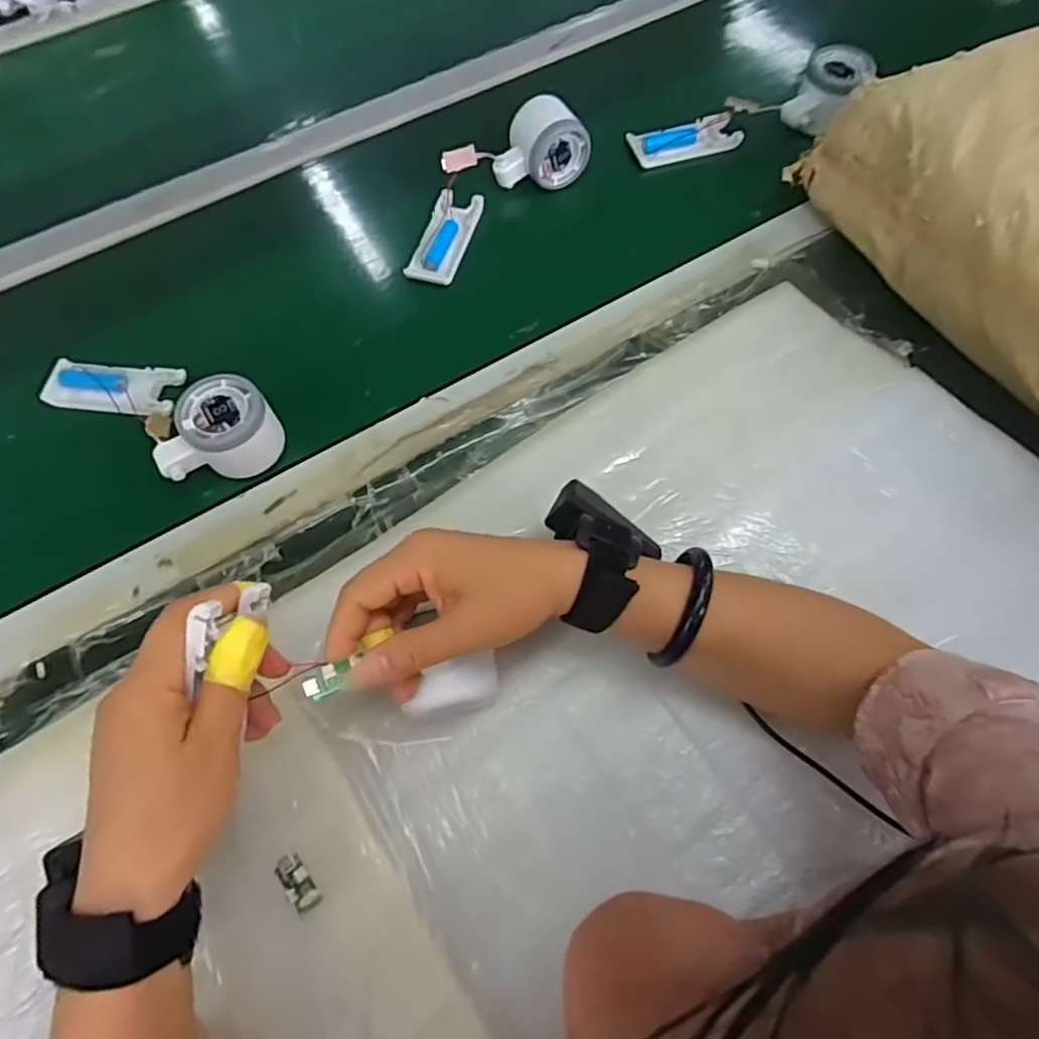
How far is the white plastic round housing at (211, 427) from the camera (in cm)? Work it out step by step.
Endpoints: (154, 447), (285, 447)
Real size ≈ 9.5 cm
Apparent size = 285 - 154 = 131 px
Focal length ≈ 620 px
Depth = focal length * real size / apparent size = 620 * 9.5 / 131 = 45.0 cm
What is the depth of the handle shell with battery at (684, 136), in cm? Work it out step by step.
Endpoints: (634, 157), (743, 131)
Real size ≈ 10.6 cm
Apparent size = sqrt((743 - 634)^2 + (157 - 131)^2) = 112 px
Depth = focal length * real size / apparent size = 620 * 10.6 / 112 = 58.7 cm
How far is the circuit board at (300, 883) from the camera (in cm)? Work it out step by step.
Endpoints: (282, 856), (311, 908)
Real size ≈ 3.3 cm
Apparent size = sqrt((311 - 282)^2 + (908 - 856)^2) = 60 px
Depth = focal length * real size / apparent size = 620 * 3.3 / 60 = 34.1 cm
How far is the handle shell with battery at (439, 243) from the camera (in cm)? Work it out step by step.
Endpoints: (476, 195), (433, 284)
Real size ≈ 8.7 cm
Apparent size = sqrt((476 - 433)^2 + (284 - 195)^2) = 99 px
Depth = focal length * real size / apparent size = 620 * 8.7 / 99 = 54.5 cm
